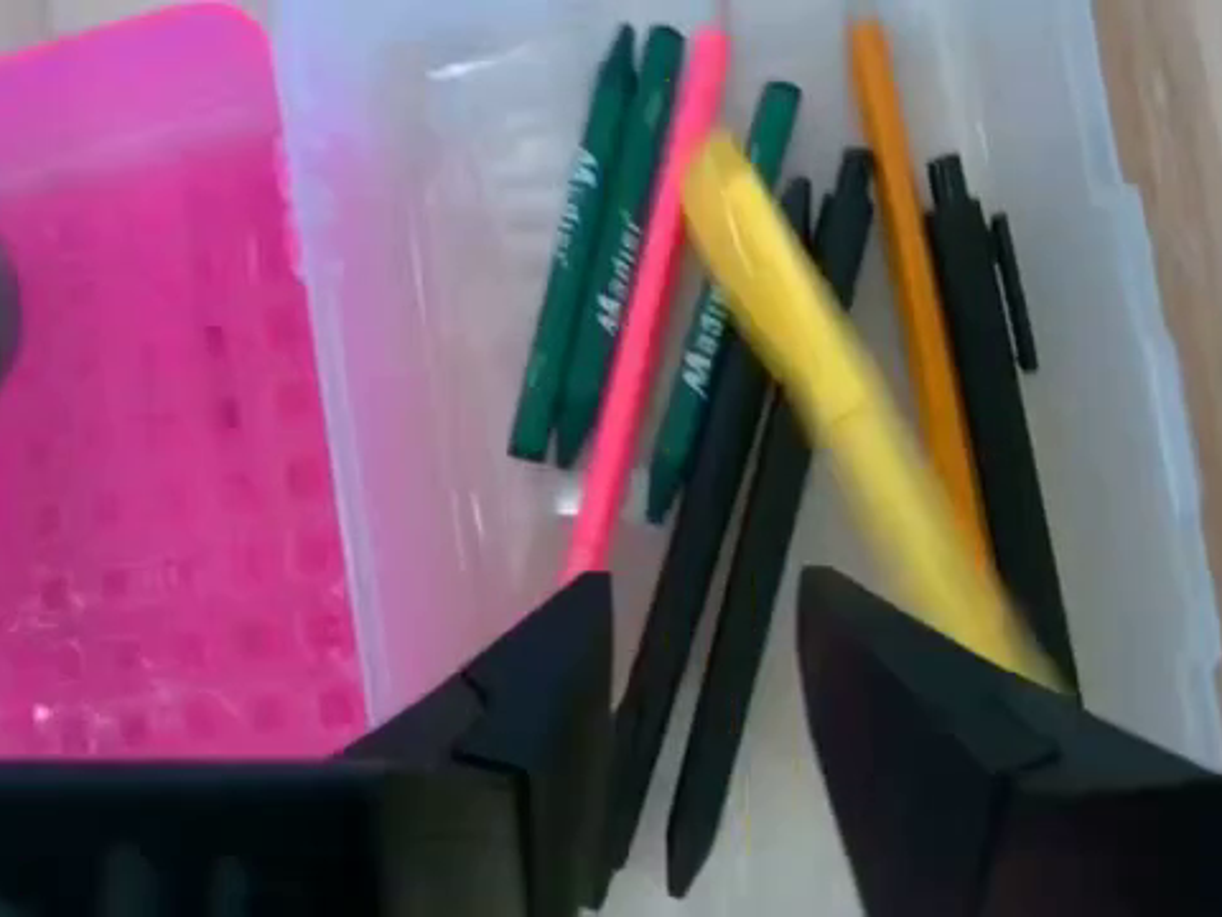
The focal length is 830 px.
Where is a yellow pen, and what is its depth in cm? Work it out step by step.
Location: (790, 319)
Edge pixels: (824, 449), (894, 407)
Apparent size = √((894 - 824)² + (449 - 407)²) = 82 px
Actual size ≈ 1.5 cm
Distance = focal length × actual size / apparent size = 830 × 1.5 / 82 = 15.2 cm
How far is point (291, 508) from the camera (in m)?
0.181
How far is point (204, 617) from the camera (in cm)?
18.5
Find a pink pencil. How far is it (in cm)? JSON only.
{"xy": [711, 47], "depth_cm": 16.1}
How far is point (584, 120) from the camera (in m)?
0.168
